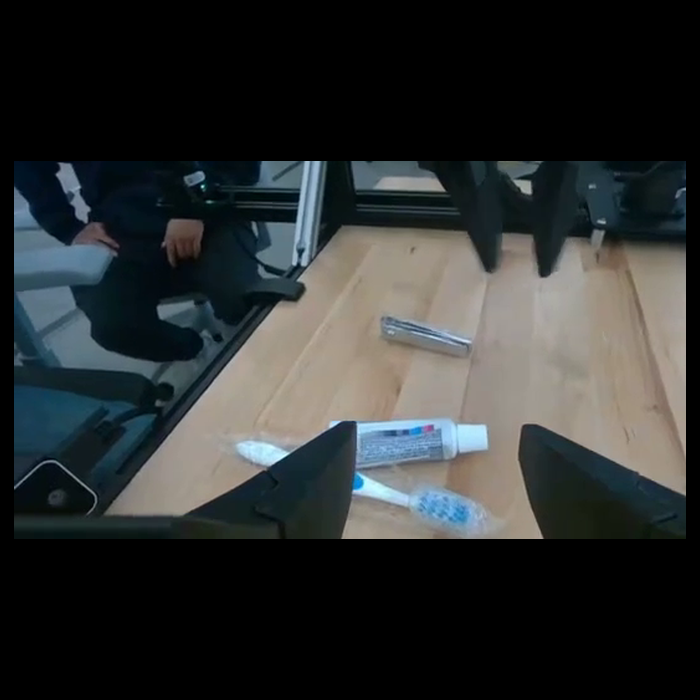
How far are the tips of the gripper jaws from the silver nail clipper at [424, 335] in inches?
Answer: 8.7 inches
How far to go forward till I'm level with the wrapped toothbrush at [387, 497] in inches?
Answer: 3.7 inches
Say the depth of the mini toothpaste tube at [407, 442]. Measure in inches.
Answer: 9.7 inches
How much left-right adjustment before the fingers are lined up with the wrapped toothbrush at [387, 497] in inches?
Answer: left: 0.9 inches
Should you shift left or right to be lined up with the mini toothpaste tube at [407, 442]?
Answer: left
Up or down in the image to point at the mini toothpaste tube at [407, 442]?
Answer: down
